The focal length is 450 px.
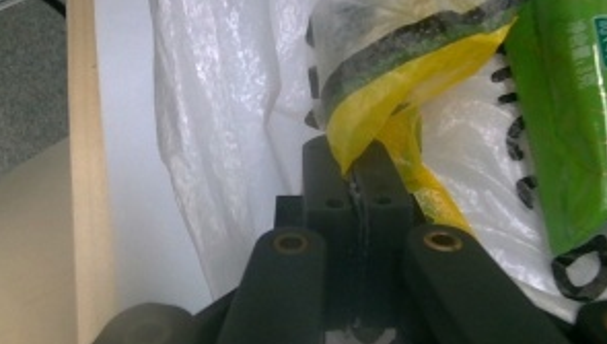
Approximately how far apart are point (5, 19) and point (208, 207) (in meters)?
1.285

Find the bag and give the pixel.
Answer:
(215, 52)

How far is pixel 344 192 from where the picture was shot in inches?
3.31

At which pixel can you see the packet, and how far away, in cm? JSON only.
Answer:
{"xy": [605, 104], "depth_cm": 10.9}

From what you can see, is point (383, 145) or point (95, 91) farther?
point (95, 91)

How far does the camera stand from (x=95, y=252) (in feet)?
0.442

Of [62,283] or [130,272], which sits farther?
[62,283]

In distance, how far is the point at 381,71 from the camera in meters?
0.088

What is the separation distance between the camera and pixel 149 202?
133 mm

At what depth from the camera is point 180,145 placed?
138mm

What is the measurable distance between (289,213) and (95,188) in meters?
0.085

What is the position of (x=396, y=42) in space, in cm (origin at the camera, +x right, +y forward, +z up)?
(1.9, 8.9, 2.6)

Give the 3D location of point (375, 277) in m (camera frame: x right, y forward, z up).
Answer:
(0.013, 0.081, -0.018)

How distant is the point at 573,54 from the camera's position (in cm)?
11.6

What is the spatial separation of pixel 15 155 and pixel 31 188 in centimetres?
85.4

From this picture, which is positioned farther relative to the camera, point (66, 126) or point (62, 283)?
point (66, 126)

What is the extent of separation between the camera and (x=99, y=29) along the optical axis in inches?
6.26

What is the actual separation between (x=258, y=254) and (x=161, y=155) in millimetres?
78

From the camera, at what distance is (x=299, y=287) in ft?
0.205
